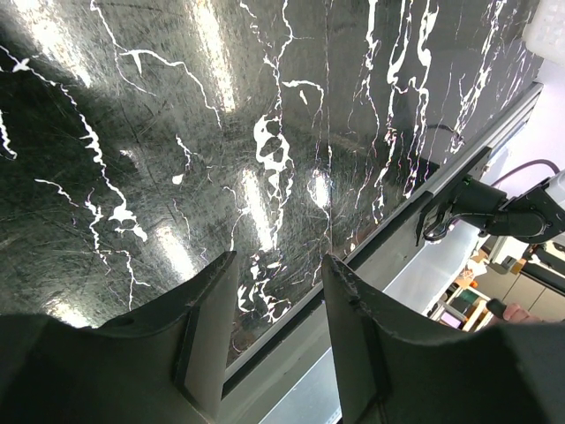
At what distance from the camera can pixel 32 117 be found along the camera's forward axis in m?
0.118

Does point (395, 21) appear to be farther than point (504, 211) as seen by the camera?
No

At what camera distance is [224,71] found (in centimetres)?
16.2

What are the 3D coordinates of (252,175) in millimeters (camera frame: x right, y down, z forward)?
(-19, -24, 209)

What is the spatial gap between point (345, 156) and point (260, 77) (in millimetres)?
115

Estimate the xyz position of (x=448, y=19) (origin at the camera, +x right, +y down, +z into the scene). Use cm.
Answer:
(13.8, -16.3, 28.4)

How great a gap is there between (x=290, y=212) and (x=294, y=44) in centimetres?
11.5

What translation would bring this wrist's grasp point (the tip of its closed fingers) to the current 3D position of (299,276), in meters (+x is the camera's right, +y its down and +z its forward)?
(0.016, 0.036, 0.166)

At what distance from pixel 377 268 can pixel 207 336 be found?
0.383 m

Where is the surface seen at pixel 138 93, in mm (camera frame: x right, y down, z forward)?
(-59, -50, 139)

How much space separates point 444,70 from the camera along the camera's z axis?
32.2 cm

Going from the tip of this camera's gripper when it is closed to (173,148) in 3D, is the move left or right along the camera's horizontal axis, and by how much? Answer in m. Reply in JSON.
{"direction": "left", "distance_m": 0.050}

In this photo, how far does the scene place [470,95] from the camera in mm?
399

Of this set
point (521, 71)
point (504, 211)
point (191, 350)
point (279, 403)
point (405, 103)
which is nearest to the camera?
point (191, 350)

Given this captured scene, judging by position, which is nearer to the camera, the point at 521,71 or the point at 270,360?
the point at 270,360

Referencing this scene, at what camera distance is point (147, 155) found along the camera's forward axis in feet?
0.507

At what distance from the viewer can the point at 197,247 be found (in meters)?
0.205

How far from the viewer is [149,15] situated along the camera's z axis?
5.05 inches

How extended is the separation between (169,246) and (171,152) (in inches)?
2.16

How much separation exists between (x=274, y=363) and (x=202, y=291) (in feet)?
0.978

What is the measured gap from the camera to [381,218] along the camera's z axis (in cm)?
38.8

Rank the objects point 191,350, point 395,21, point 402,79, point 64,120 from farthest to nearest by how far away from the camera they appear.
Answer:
point 402,79
point 395,21
point 64,120
point 191,350

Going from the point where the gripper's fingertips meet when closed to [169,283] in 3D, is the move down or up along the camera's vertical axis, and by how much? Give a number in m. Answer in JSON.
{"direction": "down", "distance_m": 0.021}

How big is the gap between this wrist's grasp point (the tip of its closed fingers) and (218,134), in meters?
0.074

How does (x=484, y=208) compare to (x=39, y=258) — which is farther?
(x=484, y=208)

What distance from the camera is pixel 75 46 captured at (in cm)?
11.7

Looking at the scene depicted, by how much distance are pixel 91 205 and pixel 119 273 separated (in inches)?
1.71
